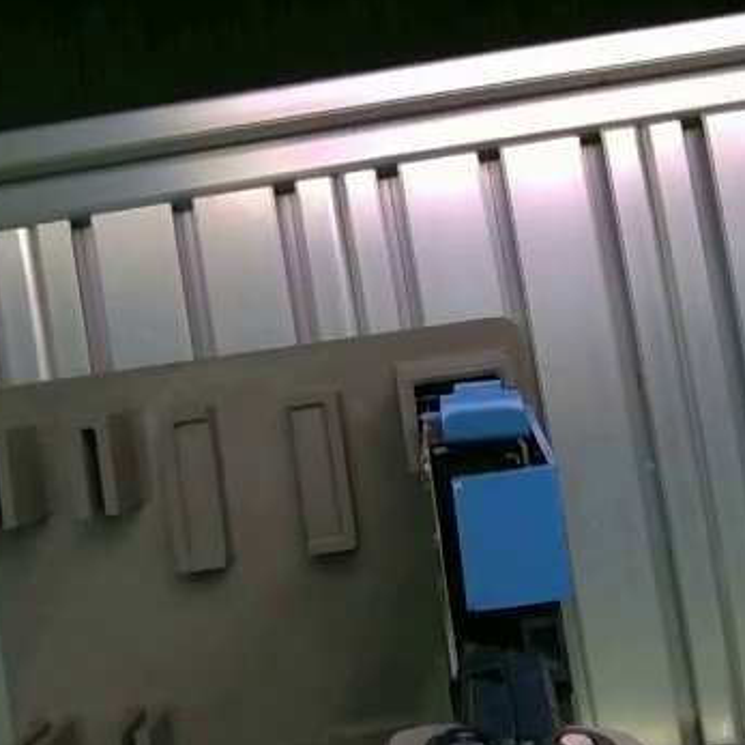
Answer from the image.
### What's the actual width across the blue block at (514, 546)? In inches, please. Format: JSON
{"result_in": 0.8}

